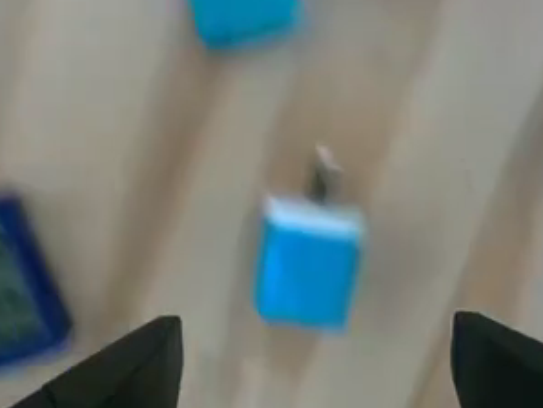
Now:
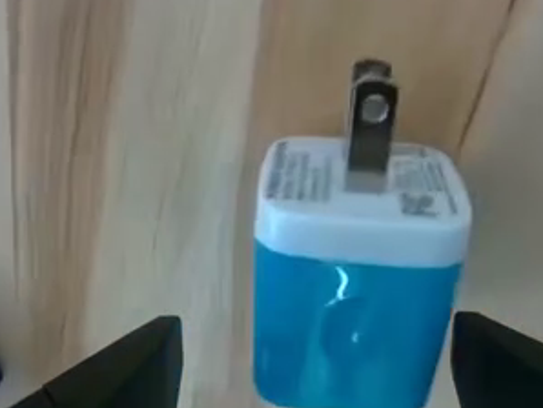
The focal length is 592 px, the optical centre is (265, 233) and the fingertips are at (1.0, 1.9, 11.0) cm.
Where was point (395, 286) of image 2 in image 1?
[329, 252]
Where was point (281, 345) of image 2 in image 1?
[271, 277]
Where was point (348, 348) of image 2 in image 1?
[304, 281]
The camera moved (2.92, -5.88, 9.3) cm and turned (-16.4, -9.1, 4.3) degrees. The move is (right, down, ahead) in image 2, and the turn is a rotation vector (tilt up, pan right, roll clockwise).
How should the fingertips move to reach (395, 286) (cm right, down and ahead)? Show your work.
In image 1: (329, 252)
Lens distortion: small
Without the rotation = (329, 252) rotated by (16.4, 9.1, -4.3) degrees = (426, 68)
Disparity in y = 68 - 286 = -218 px
Pixels from centre = 68 - 233 = -165 px
Depth = (focal length × move down - pixels from centre × move ahead) / disparity = (592 × (-5.88) - (-165) × 9.3) / (-218) = (-3480.96 - (-1534.5)) / (-218) = -1946.46 / (-218) = 8.9 cm
Right of the camera = (x - centre x) × depth / focal length = (395 - 265) × 8.9 / 592 = 2.0 cm
Down from the camera = (y - centre y) × depth / focal length = (286 - 233) × 8.9 / 592 = 0.8 cm
From the fingertips = (right, down, depth) - fingertips = (2.0, 0.8, 8.9) - (1.0, 1.9, 11.0) = (1.0, -1.1, -2.1) cm
Between the fingers? maybe
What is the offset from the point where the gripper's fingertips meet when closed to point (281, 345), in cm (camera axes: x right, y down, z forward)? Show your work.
In image 1: (271, 277)
Lens distortion: small
Without the rotation = (271, 277) rotated by (16.4, 9.1, -4.3) degrees = (365, 100)
Disparity in y = 100 - 345 = -245 px
Pixels from centre = 100 - 233 = -133 px
Depth = (focal length × move down - pixels from centre × move ahead) / disparity = (592 × (-5.88) - (-133) × 9.3) / (-245) = (-3480.96 - (-1236.9)) / (-245) = -2244.06 / (-245) = 9.2 cm
Right of the camera = (x - centre x) × depth / focal length = (281 - 265) × 9.2 / 592 = 0.2 cm
Down from the camera = (y - centre y) × depth / focal length = (345 - 233) × 9.2 / 592 = 1.7 cm
From the fingertips = (right, down, depth) - fingertips = (0.2, 1.7, 9.2) - (1.0, 1.9, 11.0) = (-0.8, -0.2, -1.8) cm
Between the fingers? yes
